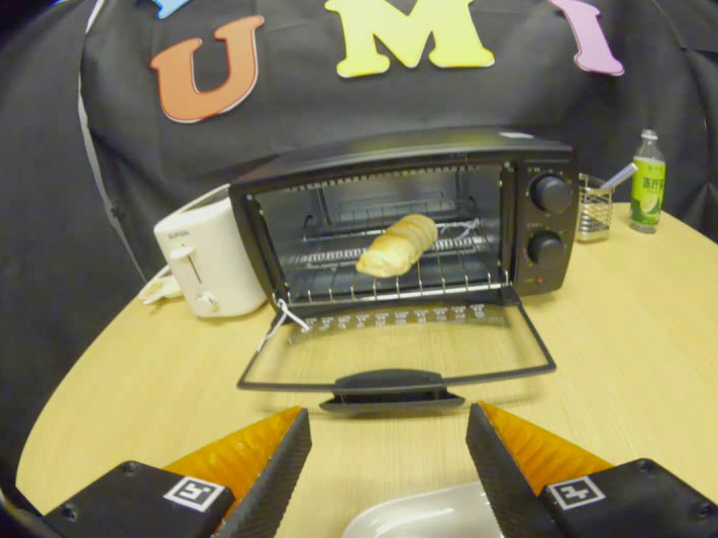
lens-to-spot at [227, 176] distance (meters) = 0.668
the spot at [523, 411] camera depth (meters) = 0.203
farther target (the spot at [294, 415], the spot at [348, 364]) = spot at [348, 364]
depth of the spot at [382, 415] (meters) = 0.236
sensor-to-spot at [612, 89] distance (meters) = 0.477
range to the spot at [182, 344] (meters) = 0.378
